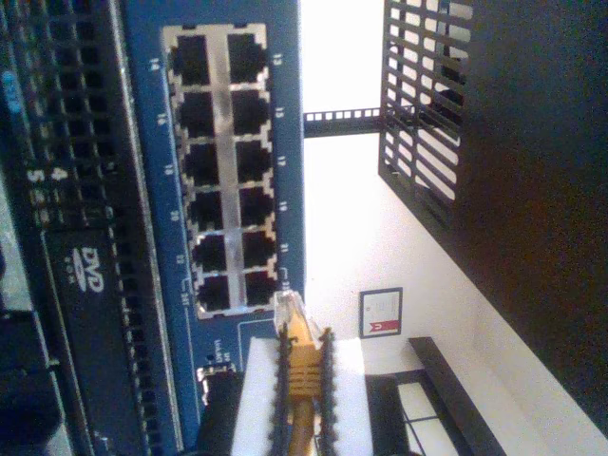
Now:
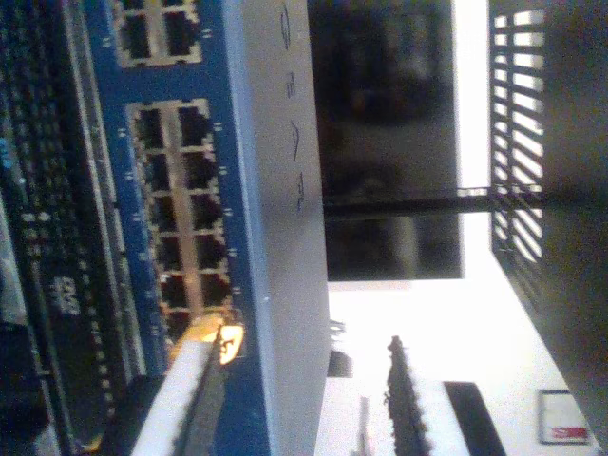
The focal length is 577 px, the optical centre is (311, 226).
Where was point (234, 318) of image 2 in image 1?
[278, 278]
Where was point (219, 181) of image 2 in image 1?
[274, 125]
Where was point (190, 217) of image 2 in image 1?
[236, 167]
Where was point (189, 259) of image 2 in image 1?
[230, 216]
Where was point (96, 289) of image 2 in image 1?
[127, 259]
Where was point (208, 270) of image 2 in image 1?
[252, 227]
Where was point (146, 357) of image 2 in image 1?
[177, 330]
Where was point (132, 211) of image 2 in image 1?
[163, 162]
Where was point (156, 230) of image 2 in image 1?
[191, 184]
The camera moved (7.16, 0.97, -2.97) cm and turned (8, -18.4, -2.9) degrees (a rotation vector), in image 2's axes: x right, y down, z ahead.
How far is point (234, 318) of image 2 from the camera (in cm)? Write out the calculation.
In image 1: (278, 278)
Lens distortion: small
Corrected for the turn = (278, 278) rotated by (-8, 18.4, 2.9) degrees = (464, 368)
Disparity in x = 464 - 234 = 230 px
Pixels from centre = 464 - 311 = 153 px
Depth = (focal length × move right - pixels from centre × move ahead) / disparity = (577 × 7.16 - 153 × (-2.97)) / 230 = (4131.32 - (-454.41)) / 230 = 4585.73 / 230 = 19.9 cm
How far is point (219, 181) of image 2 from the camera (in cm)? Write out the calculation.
In image 1: (274, 125)
Lens distortion: small
Corrected for the turn = (274, 125) rotated by (-8, 18.4, 2.9) degrees = (465, 208)
Disparity in x = 465 - 219 = 246 px
Pixels from centre = 465 - 311 = 154 px
Depth = (focal length × move right - pixels from centre × move ahead) / disparity = (577 × 7.16 - 154 × (-2.97)) / 246 = (4131.32 - (-457.38)) / 246 = 4588.7 / 246 = 18.7 cm
